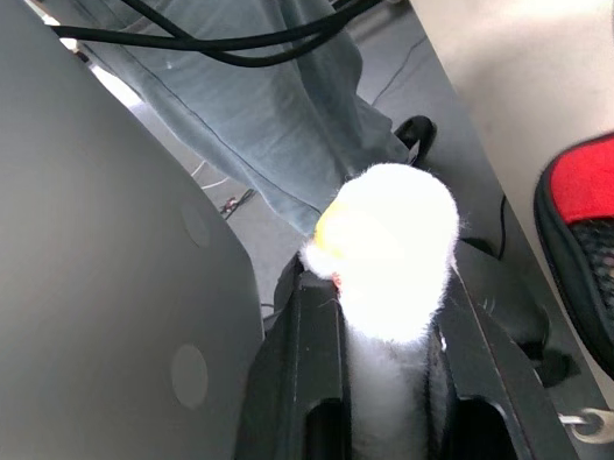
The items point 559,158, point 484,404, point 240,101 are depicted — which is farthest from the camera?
point 240,101

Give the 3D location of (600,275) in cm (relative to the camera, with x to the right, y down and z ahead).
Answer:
(10.9, 1.7, 16.6)

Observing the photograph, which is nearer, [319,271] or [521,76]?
[319,271]

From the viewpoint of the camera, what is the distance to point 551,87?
0.225 metres

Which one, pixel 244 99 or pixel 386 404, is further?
pixel 244 99

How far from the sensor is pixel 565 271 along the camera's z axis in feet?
0.558

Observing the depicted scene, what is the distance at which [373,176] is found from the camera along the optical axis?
81 mm

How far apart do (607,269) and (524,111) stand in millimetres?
98

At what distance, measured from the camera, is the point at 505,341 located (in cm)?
6.7

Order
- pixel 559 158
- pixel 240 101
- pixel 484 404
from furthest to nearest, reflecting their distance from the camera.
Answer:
pixel 240 101 → pixel 559 158 → pixel 484 404

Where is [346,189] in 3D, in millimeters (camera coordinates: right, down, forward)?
(7, -7, 83)

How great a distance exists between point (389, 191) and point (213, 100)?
543 mm

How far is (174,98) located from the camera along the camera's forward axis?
575 millimetres

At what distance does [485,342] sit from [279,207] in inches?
29.29

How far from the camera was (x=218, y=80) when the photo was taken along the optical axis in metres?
0.558

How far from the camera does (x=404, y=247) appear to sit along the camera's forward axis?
0.233 feet

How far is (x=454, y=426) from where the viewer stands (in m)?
0.062

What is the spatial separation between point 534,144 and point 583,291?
0.084 metres

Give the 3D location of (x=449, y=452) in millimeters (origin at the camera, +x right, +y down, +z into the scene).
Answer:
(20, 31, 63)

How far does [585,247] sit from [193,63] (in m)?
0.473

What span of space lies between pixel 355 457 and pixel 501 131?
20.3 cm

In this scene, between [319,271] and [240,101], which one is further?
[240,101]

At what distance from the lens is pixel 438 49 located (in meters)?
0.272
